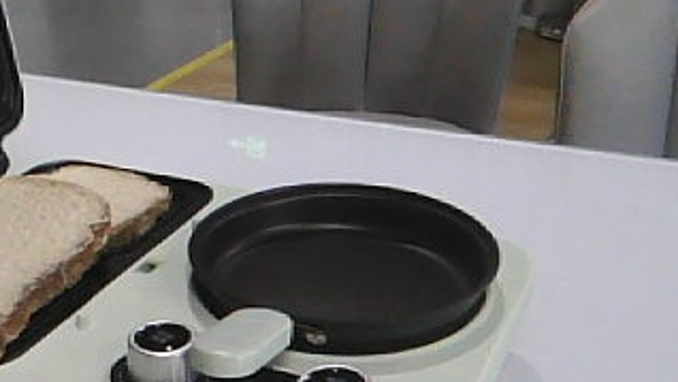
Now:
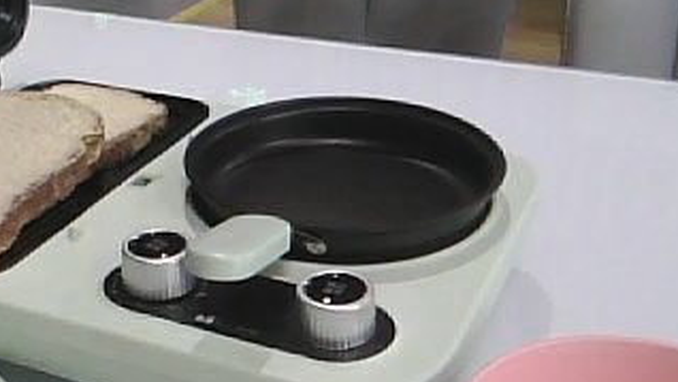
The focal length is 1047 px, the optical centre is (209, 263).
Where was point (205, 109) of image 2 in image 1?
[208, 192]
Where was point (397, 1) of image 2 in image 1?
[395, 64]
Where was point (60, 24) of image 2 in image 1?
[62, 96]
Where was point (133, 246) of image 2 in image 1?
[139, 338]
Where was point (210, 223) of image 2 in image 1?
[213, 312]
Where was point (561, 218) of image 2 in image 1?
[555, 301]
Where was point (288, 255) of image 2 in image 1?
[290, 347]
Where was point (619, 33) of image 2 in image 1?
[612, 108]
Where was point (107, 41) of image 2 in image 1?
[112, 114]
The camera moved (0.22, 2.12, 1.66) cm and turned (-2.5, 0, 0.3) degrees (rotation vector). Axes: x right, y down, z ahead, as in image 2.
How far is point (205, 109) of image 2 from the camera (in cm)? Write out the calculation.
Match in image 1: (208, 192)
Lens distortion: small
Corrected for the turn = (208, 192) rotated by (2.5, 0, -0.3) degrees = (208, 146)
Parallax in y = 146 - 109 = 37 px
Pixels from centre = 146 - 263 = -117 px
Depth = (focal length * move down - pixels from centre * move ahead) / parallax = (1047 * 2.12 - (-117) * 1.66) / 37 = (2219.64 - (-194.22)) / 37 = 2413.86 / 37 = 65.2 cm
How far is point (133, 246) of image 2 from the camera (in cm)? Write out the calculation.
Match in image 1: (139, 338)
Lens distortion: small
Corrected for the turn = (139, 338) rotated by (2.5, 0, -0.3) degrees = (139, 293)
Parallax in y = 293 - 246 = 47 px
Pixels from centre = 293 - 263 = 30 px
Depth = (focal length * move down - pixels from centre * move ahead) / parallax = (1047 * 2.12 - 30 * 1.66) / 47 = (2219.64 - 49.8) / 47 = 2169.84 / 47 = 46.2 cm
